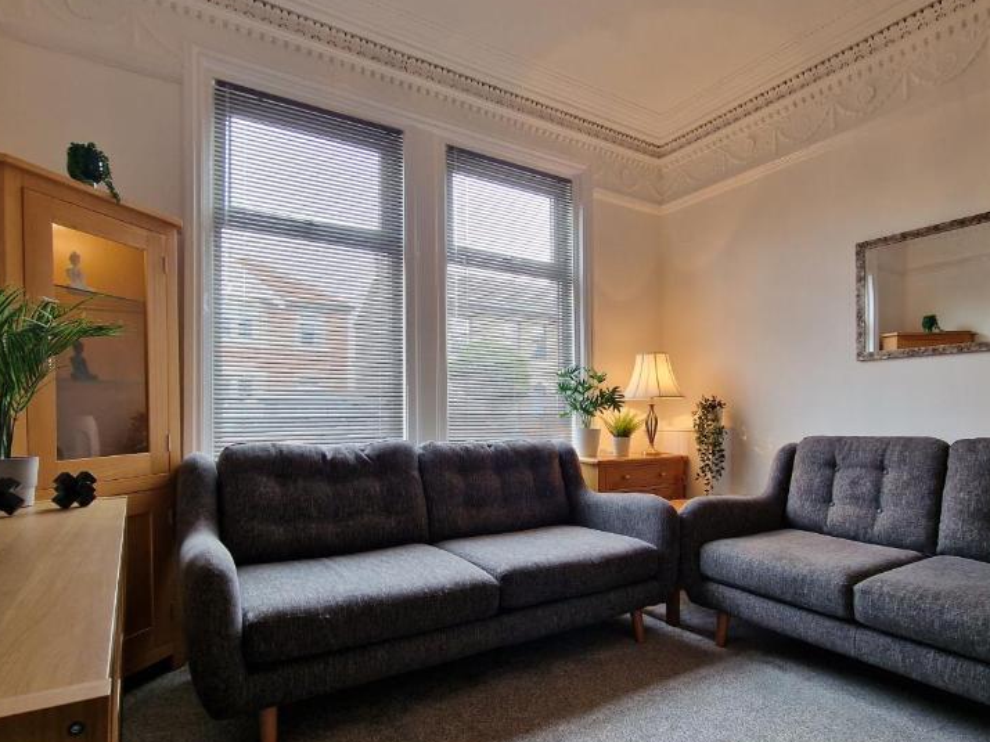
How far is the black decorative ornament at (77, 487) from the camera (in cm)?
181.2
